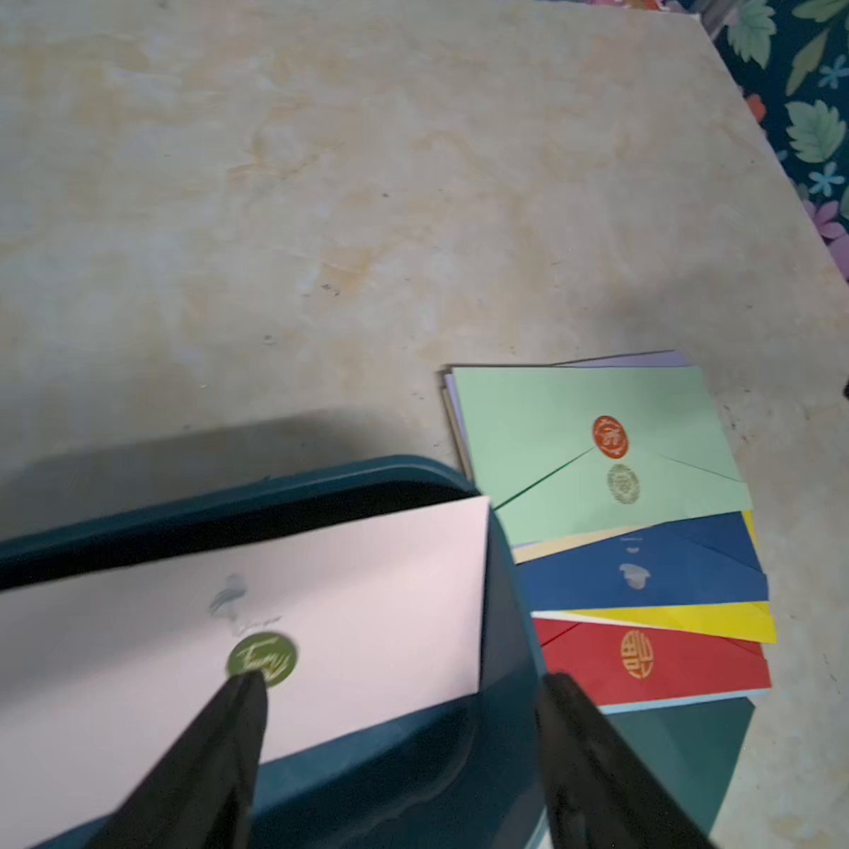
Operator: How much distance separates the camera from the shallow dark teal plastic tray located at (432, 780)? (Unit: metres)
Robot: About 0.234 m from the camera.
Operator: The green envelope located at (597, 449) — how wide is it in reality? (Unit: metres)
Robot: The green envelope located at (597, 449): about 0.110 m.
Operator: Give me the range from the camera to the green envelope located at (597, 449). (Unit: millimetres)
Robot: The depth is 327 mm.
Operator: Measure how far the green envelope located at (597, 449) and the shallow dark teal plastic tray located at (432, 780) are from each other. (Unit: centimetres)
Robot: They're about 21.1 cm apart.
